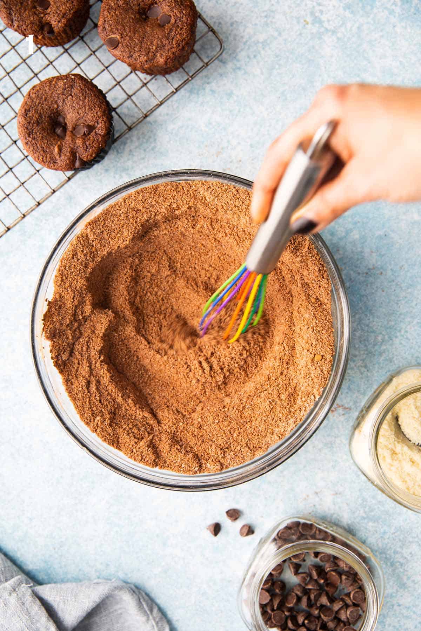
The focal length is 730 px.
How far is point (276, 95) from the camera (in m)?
0.58
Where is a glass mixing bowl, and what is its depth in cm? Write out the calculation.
Position in the image: (119, 457)
Edge pixels: (33, 303), (323, 417)
Span in the image = √((323 - 33)² + (417 - 303)²) = 312 px
Actual span ≈ 23.5 cm
Depth = focal length × actual span / span in the image = 730 × 23.5 / 312 = 55.0 cm
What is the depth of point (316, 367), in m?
0.53
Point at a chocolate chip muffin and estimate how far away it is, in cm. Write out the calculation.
Position in the image: (66, 123)
Edge pixels: (37, 85), (94, 163)
Span in the image = √((94 - 37)² + (163 - 85)²) = 97 px
Actual span ≈ 7.5 cm
Depth = focal length × actual span / span in the image = 730 × 7.5 / 97 = 56.4 cm
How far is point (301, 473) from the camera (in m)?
0.60
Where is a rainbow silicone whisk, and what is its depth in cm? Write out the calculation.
Position in the image: (271, 238)
Edge pixels: (223, 339), (333, 121)
Span in the image = √((333 - 223)² + (339 - 121)²) = 244 px
Actual span ≈ 14.6 cm
Depth = focal length × actual span / span in the image = 730 × 14.6 / 244 = 43.7 cm
